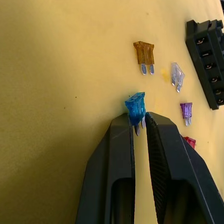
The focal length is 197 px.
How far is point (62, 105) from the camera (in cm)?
7.1
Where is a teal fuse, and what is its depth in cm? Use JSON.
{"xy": [135, 108], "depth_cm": 9.6}
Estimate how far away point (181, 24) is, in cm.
19.8
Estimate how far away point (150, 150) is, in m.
0.087
